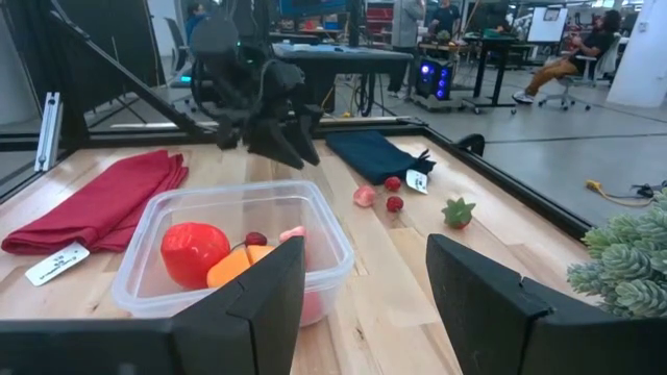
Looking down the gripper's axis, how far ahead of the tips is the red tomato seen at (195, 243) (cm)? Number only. 16.5
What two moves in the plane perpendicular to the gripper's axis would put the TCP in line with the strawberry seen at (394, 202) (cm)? right by 7.0; down by 12.4
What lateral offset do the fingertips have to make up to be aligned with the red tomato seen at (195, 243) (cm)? left by 13.4
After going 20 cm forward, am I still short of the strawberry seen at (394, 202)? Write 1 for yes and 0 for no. 1
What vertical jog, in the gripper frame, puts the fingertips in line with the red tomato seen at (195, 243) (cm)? down by 9.3
